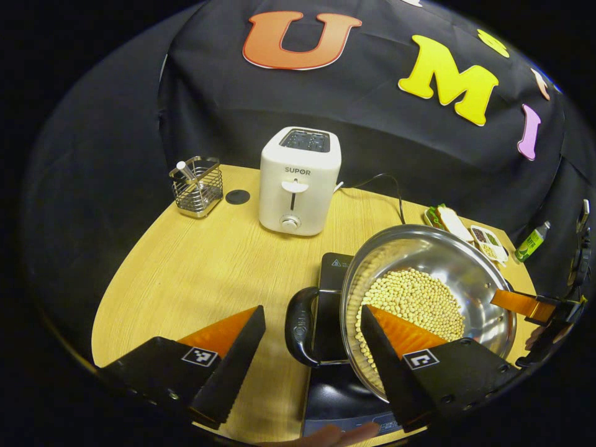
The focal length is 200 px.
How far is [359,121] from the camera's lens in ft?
1.448

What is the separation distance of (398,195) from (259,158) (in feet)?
1.456

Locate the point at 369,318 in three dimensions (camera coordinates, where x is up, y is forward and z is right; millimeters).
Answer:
(-79, 122, 50)

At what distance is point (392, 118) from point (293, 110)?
0.264m

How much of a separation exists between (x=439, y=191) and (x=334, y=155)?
1.629ft

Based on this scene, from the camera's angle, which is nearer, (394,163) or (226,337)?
(226,337)

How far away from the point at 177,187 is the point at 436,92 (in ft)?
2.253

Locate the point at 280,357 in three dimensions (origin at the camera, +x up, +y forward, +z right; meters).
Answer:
(-0.172, 0.177, -0.025)

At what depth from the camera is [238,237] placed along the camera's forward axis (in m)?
0.320

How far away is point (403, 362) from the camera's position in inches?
2.36

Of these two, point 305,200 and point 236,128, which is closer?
point 305,200

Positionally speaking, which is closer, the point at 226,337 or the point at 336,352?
the point at 226,337

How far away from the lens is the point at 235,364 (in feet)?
0.248

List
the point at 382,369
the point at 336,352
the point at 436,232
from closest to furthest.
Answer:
the point at 382,369, the point at 336,352, the point at 436,232

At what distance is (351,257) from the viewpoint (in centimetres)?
26.4

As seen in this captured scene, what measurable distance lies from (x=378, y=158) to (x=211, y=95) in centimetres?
52.5

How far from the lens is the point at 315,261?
0.300m

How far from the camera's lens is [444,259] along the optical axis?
0.723ft

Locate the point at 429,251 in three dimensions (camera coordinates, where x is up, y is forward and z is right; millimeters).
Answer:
(-43, 223, 177)

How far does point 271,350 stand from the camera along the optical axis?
7.22 inches

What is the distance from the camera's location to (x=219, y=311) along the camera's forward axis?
21.4 cm

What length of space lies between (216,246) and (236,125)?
0.402m

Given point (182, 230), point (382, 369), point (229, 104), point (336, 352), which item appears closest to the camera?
point (382, 369)
